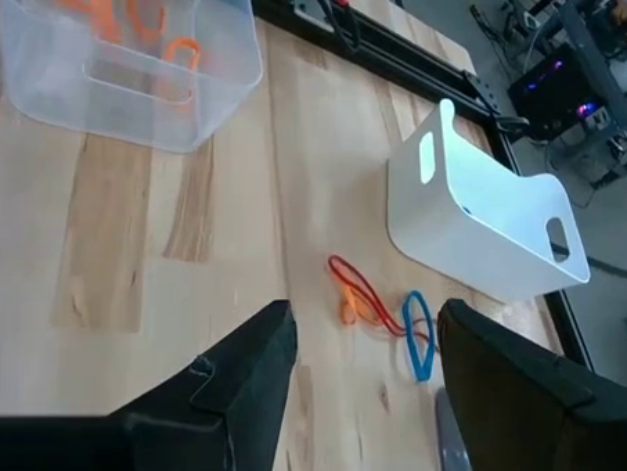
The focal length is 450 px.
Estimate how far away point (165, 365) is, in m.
0.249
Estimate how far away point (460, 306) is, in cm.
10.1
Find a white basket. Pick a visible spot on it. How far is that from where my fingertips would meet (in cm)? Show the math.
Where the fingertips would meet: pixel (376, 322), depth ~ 10.9 cm
White basket: pixel (469, 215), depth ~ 35.1 cm
Forward = object depth - fingertip depth = 35.1 - 10.9 = 24.2 cm
Right of the fingertips ~ 9.6 cm
Down from the fingertips ~ -4.2 cm
Total distance = sqrt(forward**2 + right**2 + down**2) = sqrt(24.2**2 + 9.6**2 + (-4.2)**2) = 26.4 cm
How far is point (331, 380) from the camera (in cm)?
30.9
